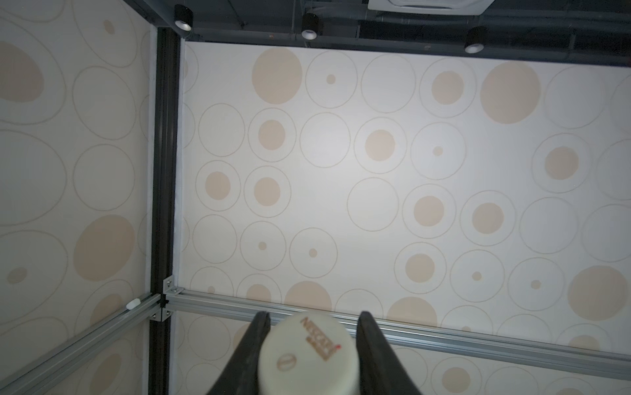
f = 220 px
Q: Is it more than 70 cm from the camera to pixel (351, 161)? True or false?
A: false
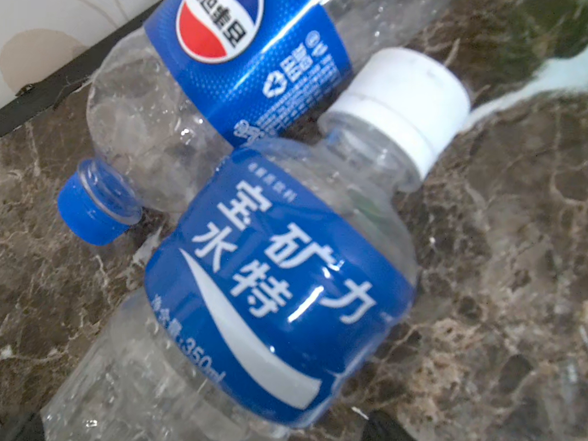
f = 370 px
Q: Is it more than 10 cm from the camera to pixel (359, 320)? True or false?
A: false
